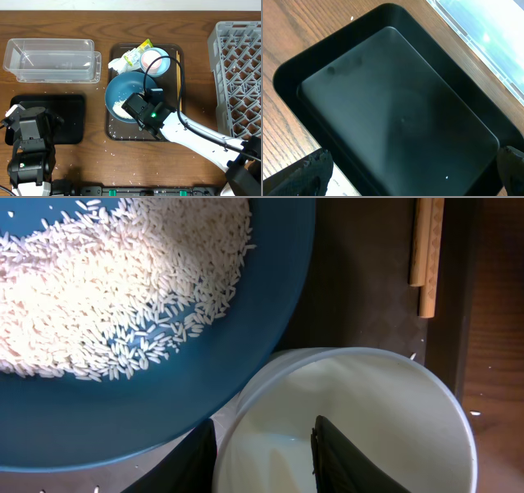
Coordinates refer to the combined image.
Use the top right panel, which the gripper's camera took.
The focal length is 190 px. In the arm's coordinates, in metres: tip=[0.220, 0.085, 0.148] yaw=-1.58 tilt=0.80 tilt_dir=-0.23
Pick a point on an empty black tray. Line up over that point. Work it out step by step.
Empty black tray: at (399, 101)
Spot straight below the gripper: (385, 154)
Gap right in the image ~ 0.016 m
Gap up in the image ~ 0.069 m
Image right, in the arm's axes = (cos(yaw), sin(yaw)) = (cos(-1.58), sin(-1.58)) = (-0.009, -1.000)
Image up, in the arm's axes = (-sin(yaw), cos(yaw)) = (1.000, -0.009)
Move = gap right * image right + gap up * image up = 0.016 * (-0.009, -1.000) + 0.069 * (1.000, -0.009) = (0.069, -0.017) m
New position = tip + move = (0.220, 0.085) + (0.069, -0.017) = (0.289, 0.068) m
Distance to move = sqrt(0.069**2 + (-0.017)**2) = 0.071 m
Lined up before the move (within 0.02 m)? 0.071 >= 0.02, so no
